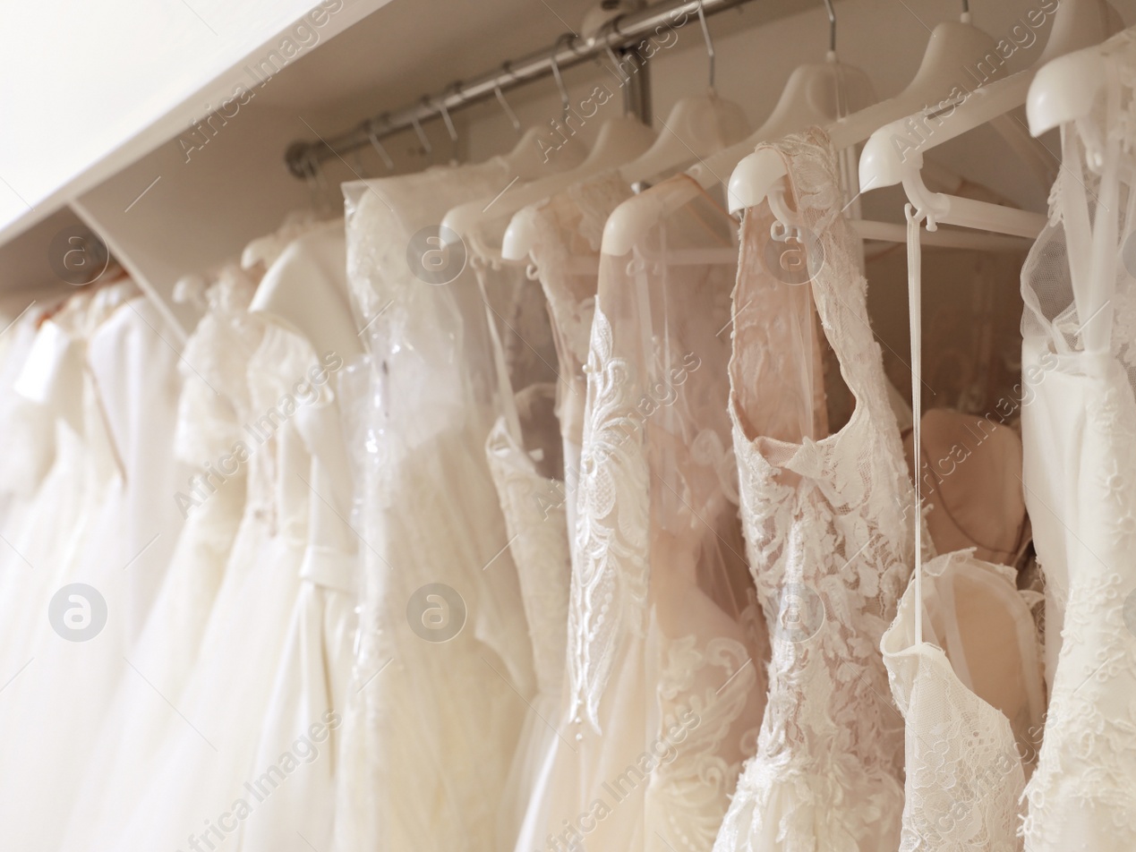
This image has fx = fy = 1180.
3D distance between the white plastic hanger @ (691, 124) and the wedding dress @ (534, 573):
38 cm
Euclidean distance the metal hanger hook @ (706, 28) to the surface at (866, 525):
46 cm
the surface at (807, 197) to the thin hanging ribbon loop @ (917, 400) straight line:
15 cm
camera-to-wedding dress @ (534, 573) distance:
96 cm
